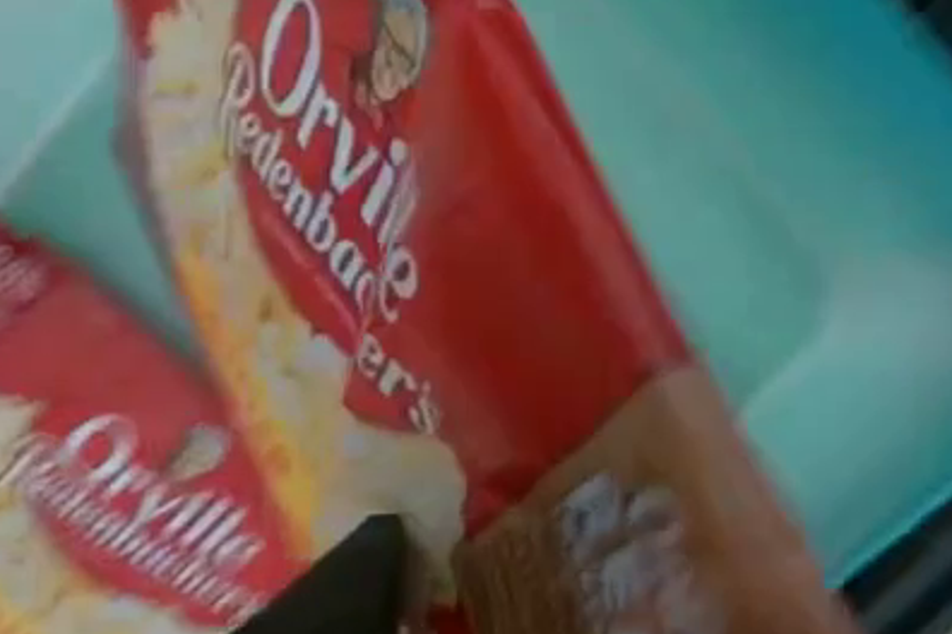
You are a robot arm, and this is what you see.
**Question:** Looking at this frame, should the TCP go left to align with the packet at 20,486?
**Answer:** yes

**Question:** How far to go forward till I'm level with the packet at 20,486? (Unit: cm) No need to be exact.
**Answer:** 8 centimeters

